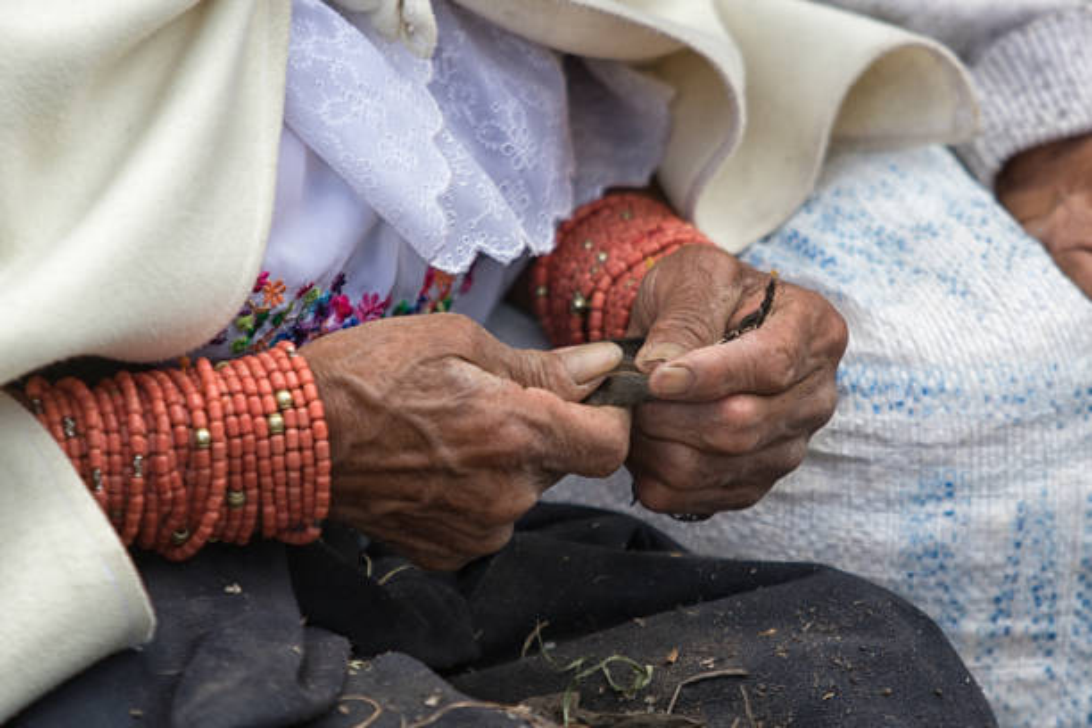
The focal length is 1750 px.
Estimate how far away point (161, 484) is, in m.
0.629
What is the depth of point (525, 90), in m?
0.792
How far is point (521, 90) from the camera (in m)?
0.790
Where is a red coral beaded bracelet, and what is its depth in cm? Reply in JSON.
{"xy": [197, 450], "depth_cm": 63.2}
